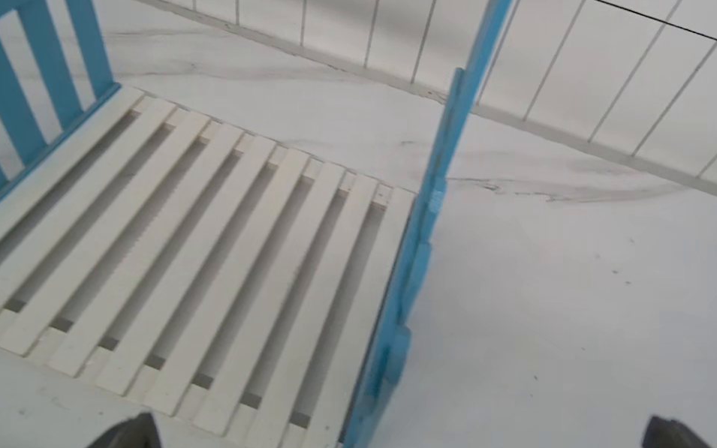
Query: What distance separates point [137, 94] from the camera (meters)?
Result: Roughly 0.452m from the viewpoint.
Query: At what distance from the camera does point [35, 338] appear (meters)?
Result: Roughly 0.342m.
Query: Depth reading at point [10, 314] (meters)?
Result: Point [10, 314] sits about 0.349m away.
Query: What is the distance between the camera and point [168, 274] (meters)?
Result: 0.377m, roughly.
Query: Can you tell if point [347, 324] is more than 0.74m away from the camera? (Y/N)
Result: N.
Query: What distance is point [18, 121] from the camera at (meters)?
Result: The depth is 0.365m.
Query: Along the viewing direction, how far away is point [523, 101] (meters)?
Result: I'd say 0.544m.
